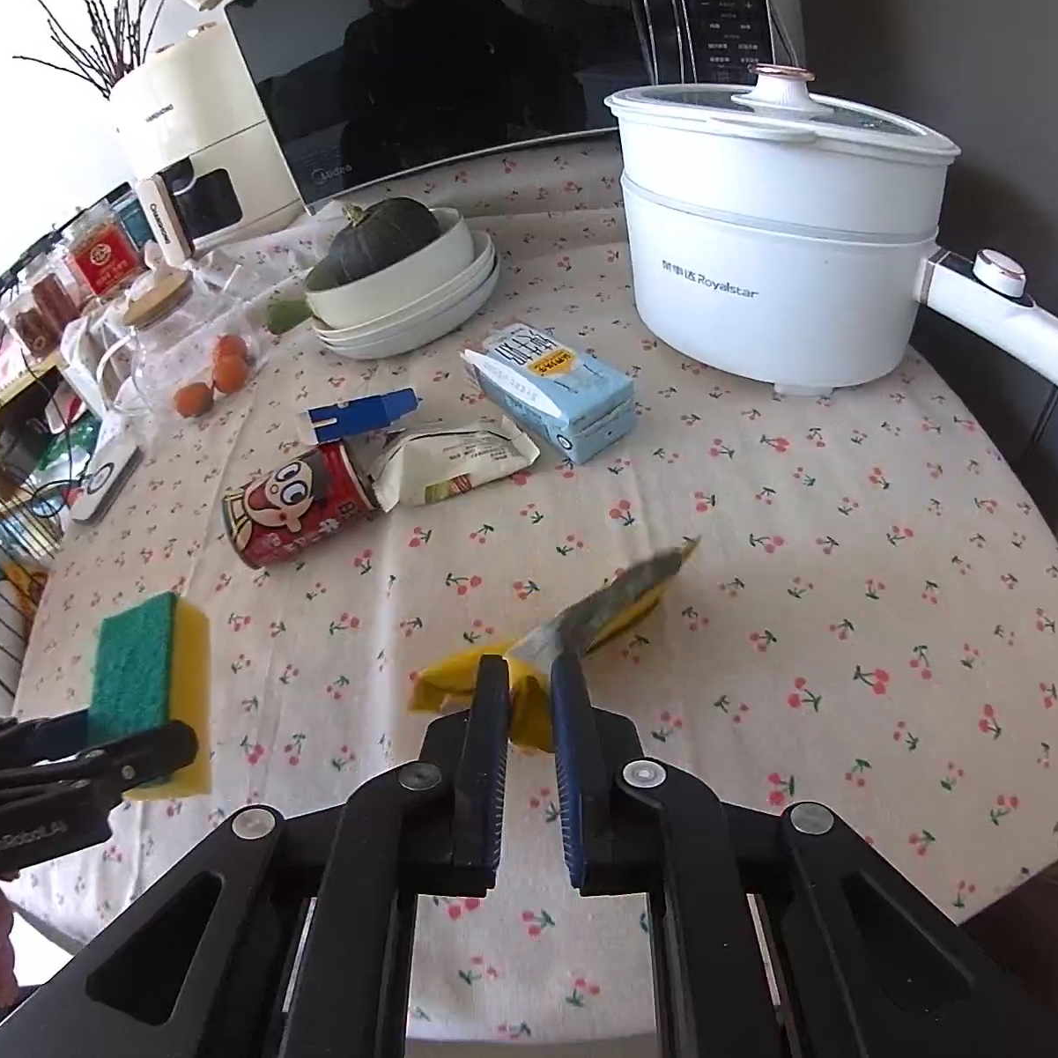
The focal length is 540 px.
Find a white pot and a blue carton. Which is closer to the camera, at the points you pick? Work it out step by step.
White pot: pixel (788, 256), depth ≈ 23.7 cm
Blue carton: pixel (558, 391), depth ≈ 29.0 cm
Comparison: 23.7 < 29.0
Closer to the camera: white pot
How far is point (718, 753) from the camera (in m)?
0.19
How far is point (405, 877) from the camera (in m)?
0.06
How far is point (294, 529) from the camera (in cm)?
28.8
